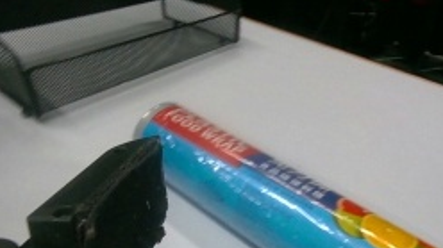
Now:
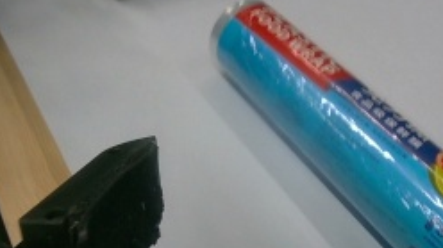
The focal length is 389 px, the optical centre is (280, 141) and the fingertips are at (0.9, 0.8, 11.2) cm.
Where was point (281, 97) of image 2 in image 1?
[201, 181]
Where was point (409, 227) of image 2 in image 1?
out of view
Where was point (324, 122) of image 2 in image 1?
[240, 194]
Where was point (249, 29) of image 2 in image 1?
[165, 128]
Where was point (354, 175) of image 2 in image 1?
[274, 234]
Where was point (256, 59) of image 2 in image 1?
[174, 152]
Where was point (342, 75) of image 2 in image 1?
[250, 152]
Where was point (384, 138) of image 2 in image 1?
[292, 196]
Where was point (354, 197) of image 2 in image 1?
out of view
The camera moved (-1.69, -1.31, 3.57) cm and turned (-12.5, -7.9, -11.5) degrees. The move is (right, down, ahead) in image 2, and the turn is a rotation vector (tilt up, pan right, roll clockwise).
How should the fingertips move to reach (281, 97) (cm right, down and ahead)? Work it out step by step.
In image 1: (201, 181)
Lens distortion: small
With the camera's turn undone = (201, 181) rotated by (12.5, 7.9, 11.5) degrees = (257, 85)
Parallax in x = 257 - 281 = -24 px
Pixels from centre = 257 - 280 = -23 px
Depth = (focal length · move right - pixels from centre · move ahead) / parallax = (389 · (-1.69) - (-23) · 3.57) / (-24) = (-657.41 - (-82.11)) / (-24) = -575.3 / (-24) = 24.0 cm
Right of the camera = (x - centre x) · depth / focal length = (281 - 280) · 24.0 / 389 = 0.1 cm
Down from the camera = (y - centre y) · depth / focal length = (97 - 141) · 24.0 / 389 = -2.7 cm
Offset = (right, down, depth) - fingertips = (0.1, -2.7, 24.0) - (0.9, 0.8, 11.2) = (-0.8, -3.5, 12.8) cm
If I closed now, would that point be between the fingertips? no
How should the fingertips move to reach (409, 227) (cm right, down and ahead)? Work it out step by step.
In image 1: out of view, so can't triangulate
Depth ≈ 19.6 cm
Right of the camera = (x - centre x) · depth / focal length = (409 - 280) · 19.6 / 389 = 6.5 cm
Down from the camera = (y - centre y) · depth / focal length = (227 - 141) · 19.6 / 389 = 4.3 cm
Offset = (right, down, depth) - fingertips = (6.5, 4.3, 19.6) - (0.9, 0.8, 11.2) = (5.6, 3.5, 8.4) cm
If I closed now, would that point be between the fingertips? no
